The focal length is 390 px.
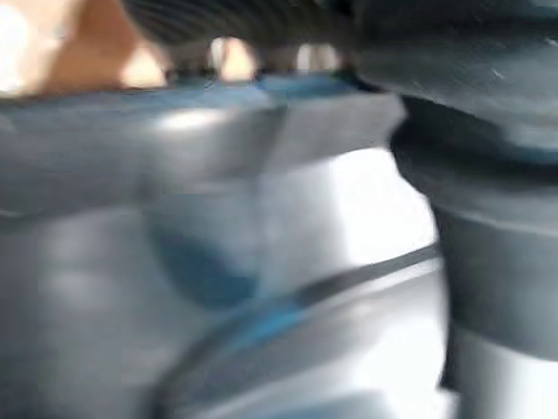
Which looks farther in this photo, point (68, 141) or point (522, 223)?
point (68, 141)

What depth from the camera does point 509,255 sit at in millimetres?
70

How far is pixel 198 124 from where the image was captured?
92 millimetres

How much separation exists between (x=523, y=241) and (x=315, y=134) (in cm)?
5.2

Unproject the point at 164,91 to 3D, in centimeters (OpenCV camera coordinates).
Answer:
(-2.4, -2.4, 8.7)

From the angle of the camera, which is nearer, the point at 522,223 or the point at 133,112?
the point at 522,223

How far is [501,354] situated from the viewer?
112mm

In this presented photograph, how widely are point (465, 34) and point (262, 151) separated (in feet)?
0.174

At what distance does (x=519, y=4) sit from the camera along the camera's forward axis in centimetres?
6.3

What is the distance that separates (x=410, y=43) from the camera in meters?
0.068

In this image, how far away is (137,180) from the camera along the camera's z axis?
10.5cm

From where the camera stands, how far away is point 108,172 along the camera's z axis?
111mm

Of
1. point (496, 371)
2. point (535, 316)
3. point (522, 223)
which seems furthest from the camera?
point (496, 371)

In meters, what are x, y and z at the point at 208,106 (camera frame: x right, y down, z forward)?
(-0.015, -0.022, 0.089)

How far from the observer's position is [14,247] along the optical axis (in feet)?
0.403

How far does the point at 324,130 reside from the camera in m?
0.097

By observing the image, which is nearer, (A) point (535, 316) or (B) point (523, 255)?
(B) point (523, 255)

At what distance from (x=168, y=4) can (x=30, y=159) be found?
0.050m

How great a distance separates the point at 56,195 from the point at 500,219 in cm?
11.0

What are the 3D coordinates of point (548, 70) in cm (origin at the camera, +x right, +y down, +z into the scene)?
(4.2, -2.1, 6.2)

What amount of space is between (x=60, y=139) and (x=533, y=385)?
0.136m

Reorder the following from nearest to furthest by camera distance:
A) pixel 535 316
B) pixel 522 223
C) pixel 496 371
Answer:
pixel 522 223
pixel 535 316
pixel 496 371
